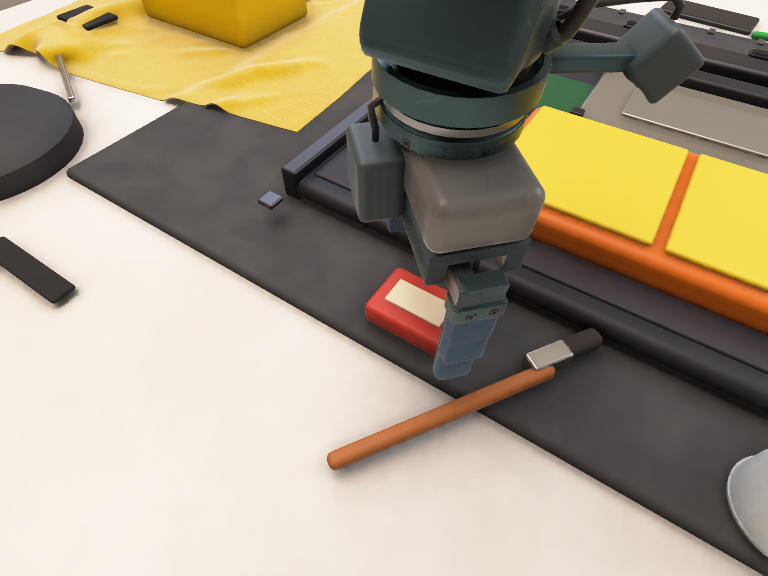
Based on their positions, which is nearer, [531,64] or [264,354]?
[531,64]

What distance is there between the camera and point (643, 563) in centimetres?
24.6

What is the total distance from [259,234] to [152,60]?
38.2 centimetres

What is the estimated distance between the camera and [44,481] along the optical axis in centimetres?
27.1

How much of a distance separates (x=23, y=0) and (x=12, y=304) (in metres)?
1.95

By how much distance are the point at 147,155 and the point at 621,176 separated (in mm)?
435

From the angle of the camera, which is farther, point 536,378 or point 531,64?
point 536,378

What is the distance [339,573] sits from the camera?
0.24 meters

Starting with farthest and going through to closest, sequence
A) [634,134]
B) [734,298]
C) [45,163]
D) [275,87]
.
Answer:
[275,87] → [45,163] → [634,134] → [734,298]

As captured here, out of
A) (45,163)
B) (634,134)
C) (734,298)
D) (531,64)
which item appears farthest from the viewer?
(45,163)

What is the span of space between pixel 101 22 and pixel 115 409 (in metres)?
0.60

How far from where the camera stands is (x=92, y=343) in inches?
13.02

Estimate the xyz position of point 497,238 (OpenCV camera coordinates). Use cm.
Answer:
(4.7, -2.0, 18.9)

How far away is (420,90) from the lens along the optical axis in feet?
0.53

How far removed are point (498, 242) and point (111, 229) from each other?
0.36 m

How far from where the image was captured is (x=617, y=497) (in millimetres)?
267

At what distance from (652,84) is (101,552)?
1.160ft

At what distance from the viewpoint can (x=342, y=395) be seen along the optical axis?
12.06 inches

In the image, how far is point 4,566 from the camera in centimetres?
24.4

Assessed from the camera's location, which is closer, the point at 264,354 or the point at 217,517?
the point at 217,517

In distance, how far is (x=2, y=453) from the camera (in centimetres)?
28.1

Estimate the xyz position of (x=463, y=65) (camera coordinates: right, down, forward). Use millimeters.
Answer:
(26, -72, 149)

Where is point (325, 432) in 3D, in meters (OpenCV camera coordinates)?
(-0.037, 0.091, 0.291)
